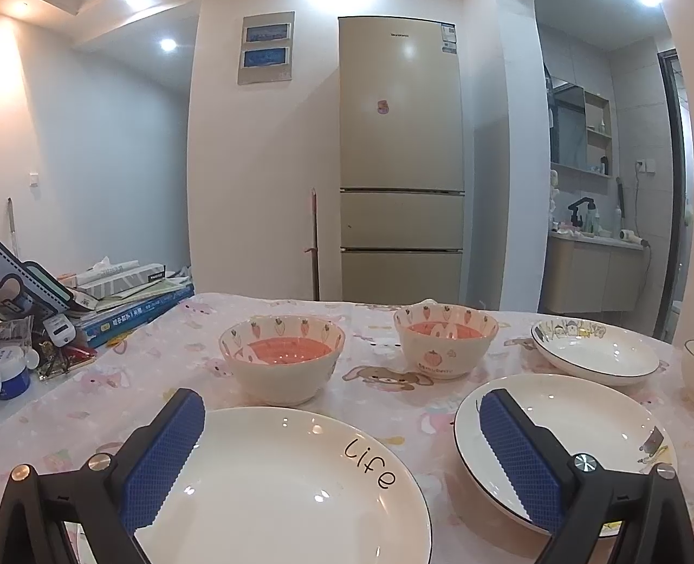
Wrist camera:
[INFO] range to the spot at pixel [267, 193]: 1.78 m
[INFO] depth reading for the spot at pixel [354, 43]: 1.15 m
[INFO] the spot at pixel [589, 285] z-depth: 1.46 m
